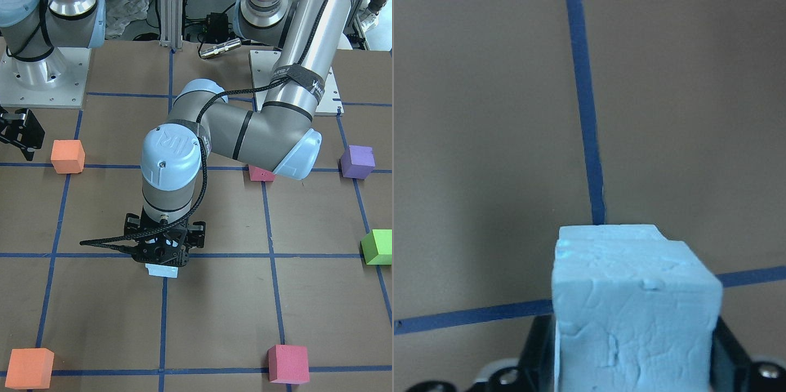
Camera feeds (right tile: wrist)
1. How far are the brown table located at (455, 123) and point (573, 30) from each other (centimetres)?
Straight-line distance, the brown table located at (455, 123) to point (573, 30): 9.2 centimeters.
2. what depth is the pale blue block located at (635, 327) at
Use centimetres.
The estimated depth of the pale blue block located at (635, 327) from the camera is 14.2 centimeters.
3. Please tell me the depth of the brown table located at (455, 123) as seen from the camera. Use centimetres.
Measured from the camera, the brown table located at (455, 123) is 23.7 centimeters away.
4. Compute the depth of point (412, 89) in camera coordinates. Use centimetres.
From where the picture was taken, point (412, 89) is about 23.4 centimeters away.
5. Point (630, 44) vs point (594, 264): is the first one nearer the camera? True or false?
false
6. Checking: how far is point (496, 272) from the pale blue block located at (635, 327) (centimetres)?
Measured in 3D, the distance from point (496, 272) to the pale blue block located at (635, 327) is 13.1 centimeters.
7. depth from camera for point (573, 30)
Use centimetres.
Point (573, 30) is at a depth of 23.2 centimeters.
